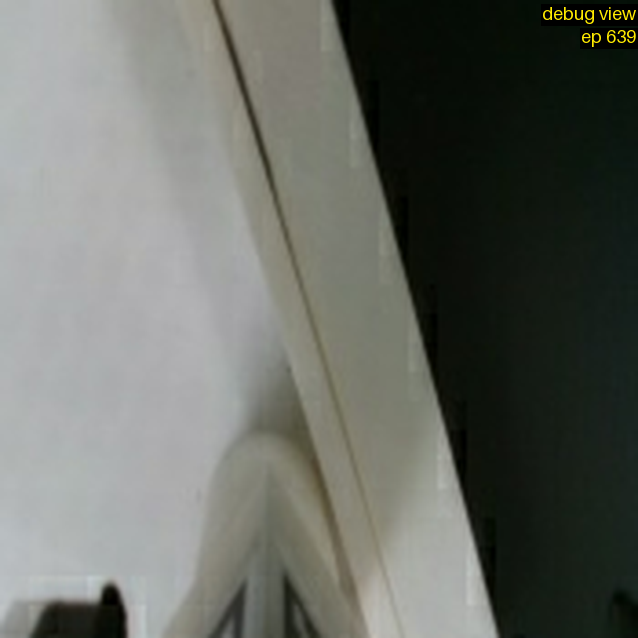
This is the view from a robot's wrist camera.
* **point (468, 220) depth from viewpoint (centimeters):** 16
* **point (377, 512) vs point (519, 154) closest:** point (377, 512)
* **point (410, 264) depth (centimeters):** 15
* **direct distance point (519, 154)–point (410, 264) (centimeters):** 3
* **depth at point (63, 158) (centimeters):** 14
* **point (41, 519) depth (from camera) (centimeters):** 15
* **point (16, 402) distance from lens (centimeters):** 14
